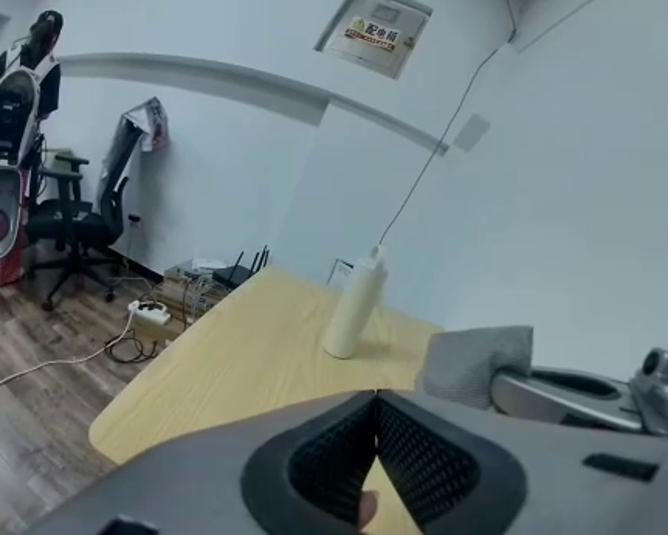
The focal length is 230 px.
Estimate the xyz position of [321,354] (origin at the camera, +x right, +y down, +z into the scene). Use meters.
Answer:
(-0.024, 0.151, 0.396)

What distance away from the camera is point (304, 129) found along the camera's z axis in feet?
3.879

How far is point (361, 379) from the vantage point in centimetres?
36.7

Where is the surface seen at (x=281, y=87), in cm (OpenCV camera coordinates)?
(-32.1, -99.4, 112.8)

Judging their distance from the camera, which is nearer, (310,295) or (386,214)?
(310,295)

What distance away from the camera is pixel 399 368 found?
0.427 m

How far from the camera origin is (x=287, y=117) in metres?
1.173

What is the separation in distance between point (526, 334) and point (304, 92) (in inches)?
55.78

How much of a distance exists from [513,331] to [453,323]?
2.082 feet

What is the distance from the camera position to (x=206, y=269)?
1197mm

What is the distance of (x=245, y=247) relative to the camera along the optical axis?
4.487 ft

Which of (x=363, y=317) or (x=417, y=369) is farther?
(x=417, y=369)

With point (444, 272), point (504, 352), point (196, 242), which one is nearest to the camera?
point (504, 352)

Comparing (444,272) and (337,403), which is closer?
(337,403)

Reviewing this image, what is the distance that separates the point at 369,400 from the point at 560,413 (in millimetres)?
115

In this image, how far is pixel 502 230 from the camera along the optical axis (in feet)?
1.911

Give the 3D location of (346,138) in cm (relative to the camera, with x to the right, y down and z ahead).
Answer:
(4.8, -64.9, 109.7)

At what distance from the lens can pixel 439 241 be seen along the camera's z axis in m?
0.986

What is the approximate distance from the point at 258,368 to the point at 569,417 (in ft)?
1.133

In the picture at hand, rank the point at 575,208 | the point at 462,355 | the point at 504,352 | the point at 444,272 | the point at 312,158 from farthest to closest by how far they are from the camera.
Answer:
the point at 312,158, the point at 444,272, the point at 575,208, the point at 462,355, the point at 504,352

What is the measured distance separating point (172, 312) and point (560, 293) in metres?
1.548

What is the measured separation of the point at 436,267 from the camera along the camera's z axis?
948 mm

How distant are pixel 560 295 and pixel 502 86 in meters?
1.079
